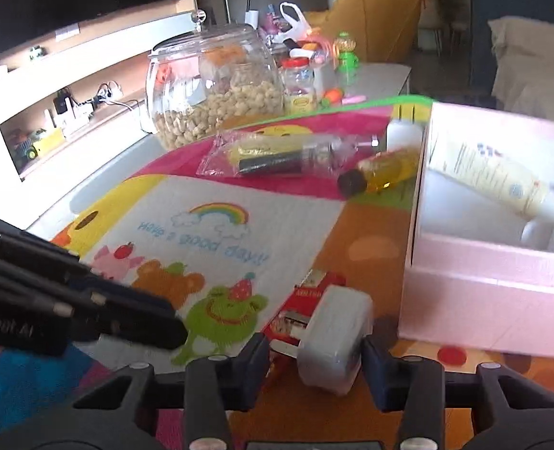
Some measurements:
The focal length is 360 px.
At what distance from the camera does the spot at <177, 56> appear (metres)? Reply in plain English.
Seen from the camera, the spot at <177, 56> lies at a depth of 0.586 metres.
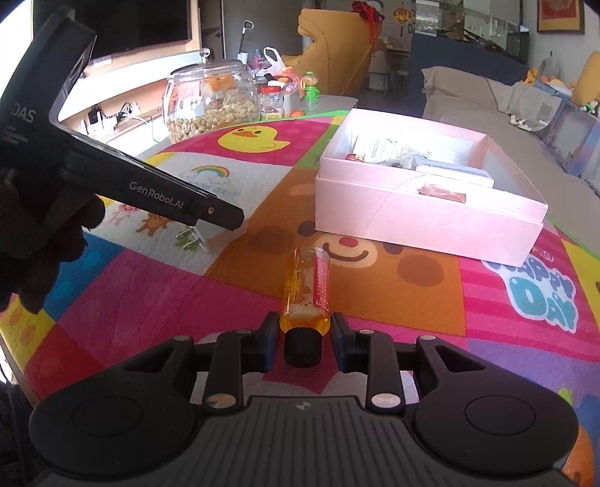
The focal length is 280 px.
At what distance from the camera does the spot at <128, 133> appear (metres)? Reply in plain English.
Seen from the camera, the spot at <128, 133> lies at a depth of 1.745 metres.
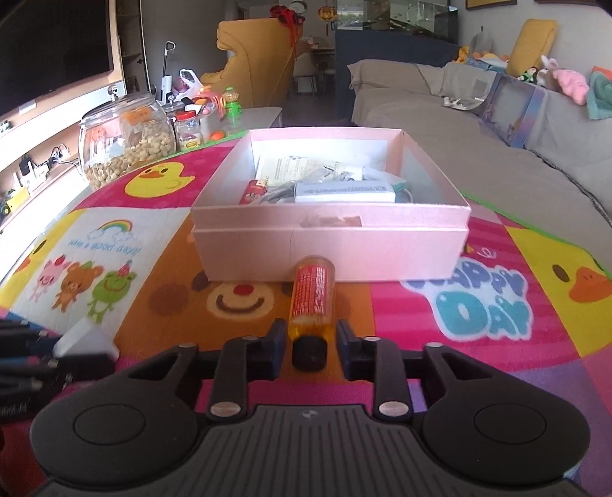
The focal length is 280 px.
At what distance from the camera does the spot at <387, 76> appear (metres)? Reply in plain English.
Seen from the camera, the spot at <387, 76> lies at a depth of 1.635 metres.
